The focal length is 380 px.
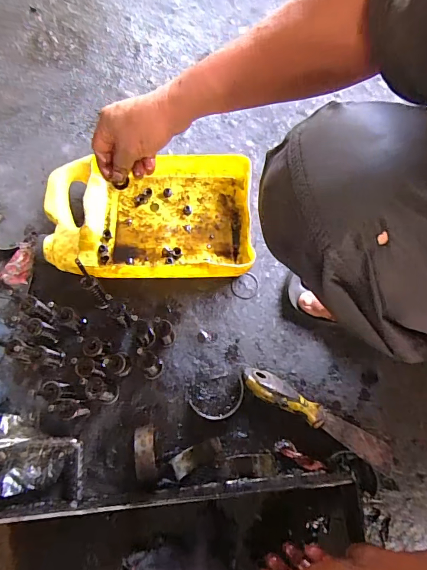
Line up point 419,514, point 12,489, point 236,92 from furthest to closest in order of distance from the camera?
point 419,514, point 12,489, point 236,92

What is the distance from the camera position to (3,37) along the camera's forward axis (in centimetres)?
66.4

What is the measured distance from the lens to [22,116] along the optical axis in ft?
2.044

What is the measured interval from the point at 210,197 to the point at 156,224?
9.5cm

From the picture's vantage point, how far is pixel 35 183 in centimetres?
58.1

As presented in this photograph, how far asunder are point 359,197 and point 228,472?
1.303ft

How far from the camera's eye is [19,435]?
17.68 inches

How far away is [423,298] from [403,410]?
0.352m

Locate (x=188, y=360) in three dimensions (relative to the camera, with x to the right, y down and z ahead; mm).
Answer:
(-35, 100, 526)

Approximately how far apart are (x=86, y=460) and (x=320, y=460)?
28.3cm

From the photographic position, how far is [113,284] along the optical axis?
1.730 ft

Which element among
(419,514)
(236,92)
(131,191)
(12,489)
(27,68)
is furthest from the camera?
(27,68)

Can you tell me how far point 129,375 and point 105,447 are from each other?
0.291 feet

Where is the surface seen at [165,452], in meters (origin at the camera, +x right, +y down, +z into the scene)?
(-0.059, 0.203, 0.485)

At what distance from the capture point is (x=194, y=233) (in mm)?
574

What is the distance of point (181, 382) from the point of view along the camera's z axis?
517 millimetres

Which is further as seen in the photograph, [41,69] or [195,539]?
[41,69]

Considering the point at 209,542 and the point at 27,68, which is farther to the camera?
the point at 27,68

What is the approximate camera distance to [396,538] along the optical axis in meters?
0.475

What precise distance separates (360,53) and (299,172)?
6.76 inches

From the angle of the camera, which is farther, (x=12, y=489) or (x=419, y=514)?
(x=419, y=514)

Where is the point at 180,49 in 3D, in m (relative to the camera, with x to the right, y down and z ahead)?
(-0.062, -0.439, 0.682)

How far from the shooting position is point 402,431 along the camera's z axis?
1.681ft
